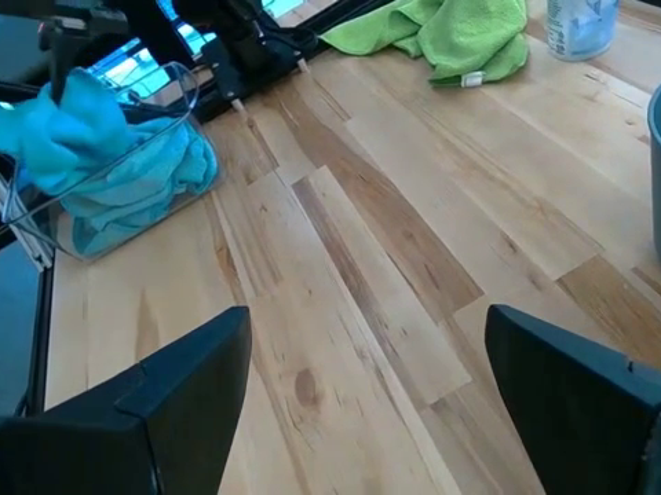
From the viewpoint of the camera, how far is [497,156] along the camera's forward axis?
408 millimetres

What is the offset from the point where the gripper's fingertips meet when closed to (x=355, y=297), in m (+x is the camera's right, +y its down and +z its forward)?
(0.010, 0.024, 0.267)

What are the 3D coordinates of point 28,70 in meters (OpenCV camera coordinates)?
(-0.624, -0.365, 0.913)

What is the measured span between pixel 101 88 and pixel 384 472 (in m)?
0.460

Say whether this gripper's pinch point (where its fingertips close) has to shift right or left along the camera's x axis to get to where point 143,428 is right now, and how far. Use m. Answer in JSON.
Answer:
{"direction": "left", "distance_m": 0.035}

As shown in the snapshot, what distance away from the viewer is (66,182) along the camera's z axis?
46.8 cm

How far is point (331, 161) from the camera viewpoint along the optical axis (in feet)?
1.611

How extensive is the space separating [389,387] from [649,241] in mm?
211

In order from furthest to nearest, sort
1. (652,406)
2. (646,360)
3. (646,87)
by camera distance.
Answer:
(646,87) > (646,360) > (652,406)

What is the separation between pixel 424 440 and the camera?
0.953 ft

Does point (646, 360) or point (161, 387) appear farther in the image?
point (646, 360)

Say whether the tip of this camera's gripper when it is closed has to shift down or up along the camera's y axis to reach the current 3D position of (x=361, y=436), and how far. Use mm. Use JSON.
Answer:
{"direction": "down", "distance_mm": 112}

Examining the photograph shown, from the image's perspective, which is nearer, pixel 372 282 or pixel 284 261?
pixel 372 282

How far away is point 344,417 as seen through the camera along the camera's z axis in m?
0.319

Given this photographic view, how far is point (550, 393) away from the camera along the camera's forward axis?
80 millimetres

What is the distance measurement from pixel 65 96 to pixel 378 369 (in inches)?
16.11

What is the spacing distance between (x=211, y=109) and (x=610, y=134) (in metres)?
0.497

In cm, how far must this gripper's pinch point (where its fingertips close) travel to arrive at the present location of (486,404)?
21.9

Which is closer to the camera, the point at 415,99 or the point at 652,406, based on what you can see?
the point at 652,406

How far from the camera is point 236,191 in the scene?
1.716ft

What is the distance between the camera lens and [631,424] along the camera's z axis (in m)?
0.061

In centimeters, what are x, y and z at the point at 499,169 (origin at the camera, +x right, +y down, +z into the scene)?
(15.1, -7.0, 39.8)

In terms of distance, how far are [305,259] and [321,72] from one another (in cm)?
31.1

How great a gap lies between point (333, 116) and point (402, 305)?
28.1 centimetres

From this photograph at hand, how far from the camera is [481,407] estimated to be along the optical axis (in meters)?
0.289

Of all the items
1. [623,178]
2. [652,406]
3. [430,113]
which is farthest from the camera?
[430,113]

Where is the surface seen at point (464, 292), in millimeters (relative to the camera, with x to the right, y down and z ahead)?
(103, 34, 342)
